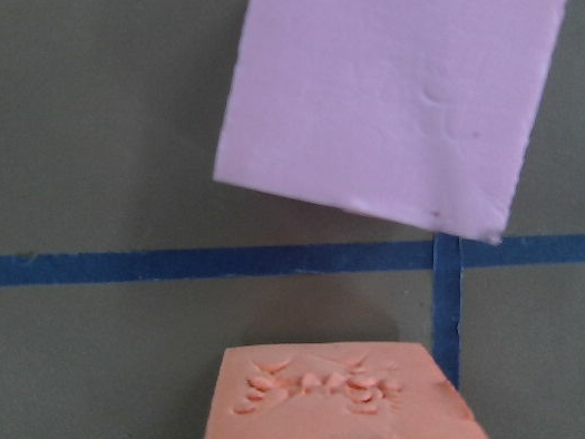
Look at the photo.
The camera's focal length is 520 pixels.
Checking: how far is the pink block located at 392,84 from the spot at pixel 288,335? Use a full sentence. Measured in 3D, the distance from the pink block located at 392,84 to the spot at pixel 288,335 is 10 cm.
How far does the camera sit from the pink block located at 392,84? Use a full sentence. The pink block located at 392,84 appears at a camera distance of 10 cm.
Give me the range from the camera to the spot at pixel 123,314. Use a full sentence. From the viewpoint of this photo, the spot at pixel 123,314 is 16 cm away.
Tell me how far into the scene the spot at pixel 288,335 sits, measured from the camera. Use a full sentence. The camera is separated from the spot at pixel 288,335 by 17 cm.
